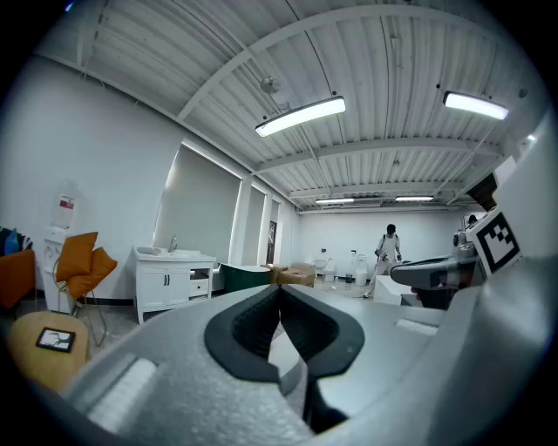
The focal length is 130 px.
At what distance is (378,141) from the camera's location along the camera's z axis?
1.563 m

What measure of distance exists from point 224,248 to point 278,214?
224.6cm

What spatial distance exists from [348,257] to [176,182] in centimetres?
496.9

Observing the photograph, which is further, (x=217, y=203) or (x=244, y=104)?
(x=217, y=203)

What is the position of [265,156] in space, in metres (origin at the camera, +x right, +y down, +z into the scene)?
(-0.270, -1.391, 2.522)

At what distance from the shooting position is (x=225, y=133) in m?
1.898

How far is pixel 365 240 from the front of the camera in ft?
13.025

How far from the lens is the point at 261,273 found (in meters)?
2.292

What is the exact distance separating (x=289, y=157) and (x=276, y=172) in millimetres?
742

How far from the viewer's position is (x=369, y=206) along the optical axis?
3873mm

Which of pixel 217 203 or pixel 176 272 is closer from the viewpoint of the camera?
pixel 176 272

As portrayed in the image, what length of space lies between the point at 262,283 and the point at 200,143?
279.6cm

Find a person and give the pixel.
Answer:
(387, 246)

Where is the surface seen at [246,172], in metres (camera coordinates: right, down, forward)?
(-0.727, -1.155, 2.815)

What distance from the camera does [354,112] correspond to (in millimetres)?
1289

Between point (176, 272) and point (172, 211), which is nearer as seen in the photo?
point (176, 272)

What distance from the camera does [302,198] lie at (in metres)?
4.414

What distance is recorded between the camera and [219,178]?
2.357 metres
